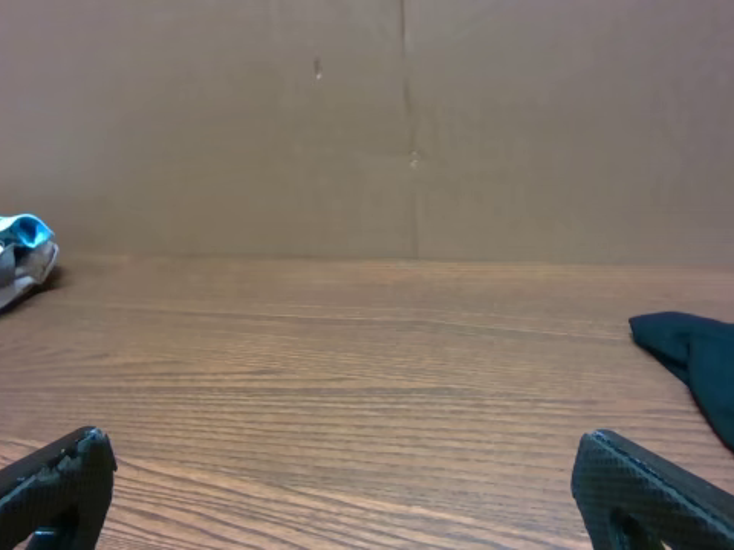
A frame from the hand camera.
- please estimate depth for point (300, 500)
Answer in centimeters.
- Around 31.6 cm.
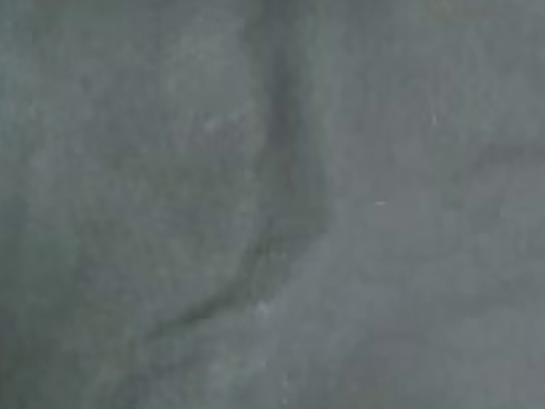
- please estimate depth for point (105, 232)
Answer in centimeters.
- Around 29.2 cm.
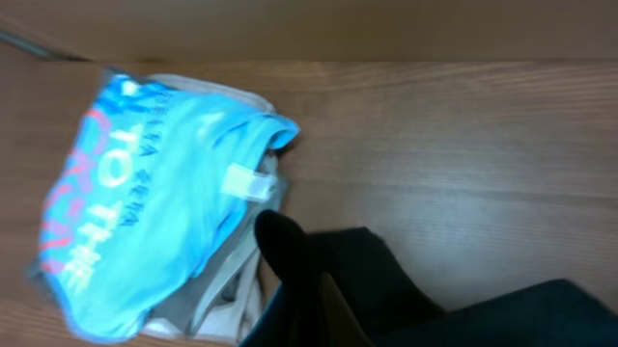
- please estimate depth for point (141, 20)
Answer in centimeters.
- Around 36.7 cm.
